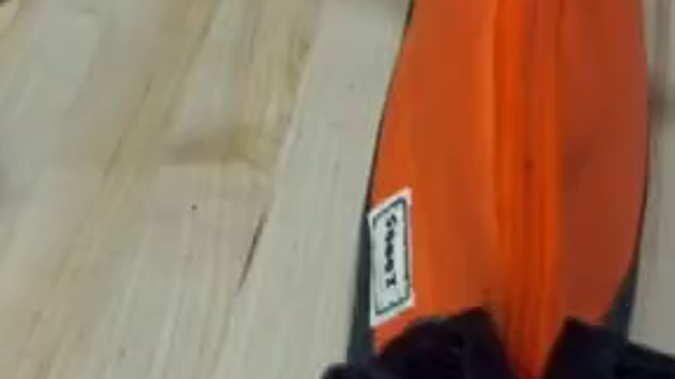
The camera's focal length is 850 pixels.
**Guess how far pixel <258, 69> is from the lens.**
35.0 cm

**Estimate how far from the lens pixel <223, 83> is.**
34.8 cm

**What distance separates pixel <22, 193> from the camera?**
32.7 cm

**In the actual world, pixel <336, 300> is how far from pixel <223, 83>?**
11.0 cm

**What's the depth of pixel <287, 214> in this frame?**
31.0 cm

